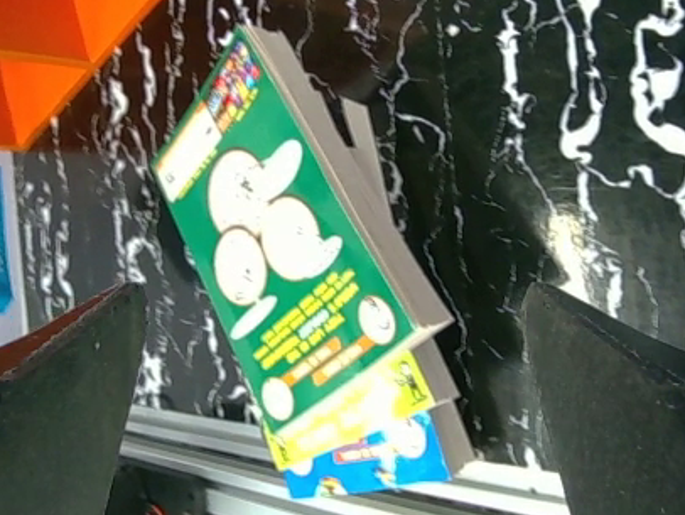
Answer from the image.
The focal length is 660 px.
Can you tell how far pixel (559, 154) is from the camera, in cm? 35.1 cm
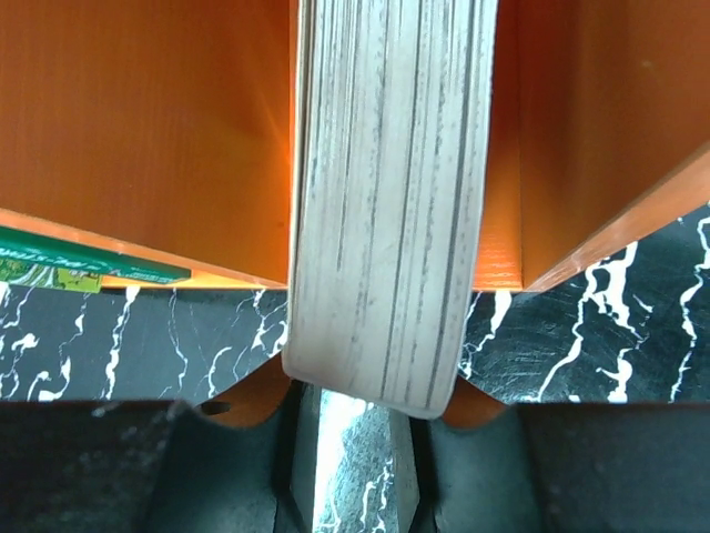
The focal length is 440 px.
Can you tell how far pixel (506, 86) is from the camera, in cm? 24.7 cm
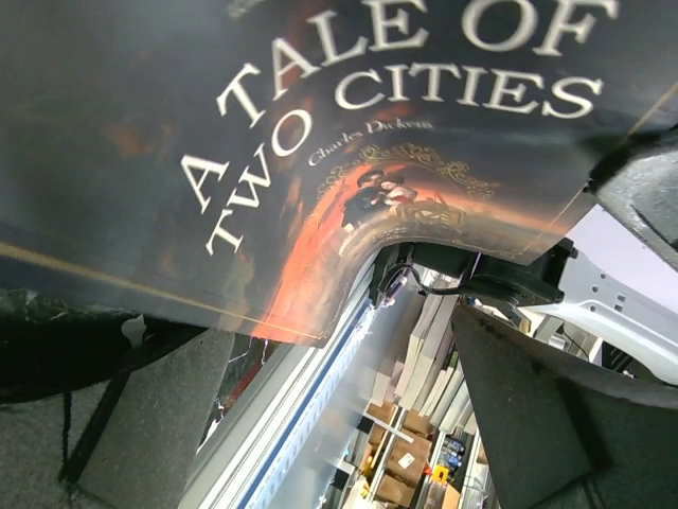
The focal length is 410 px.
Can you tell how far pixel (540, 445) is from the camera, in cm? 8.5 cm
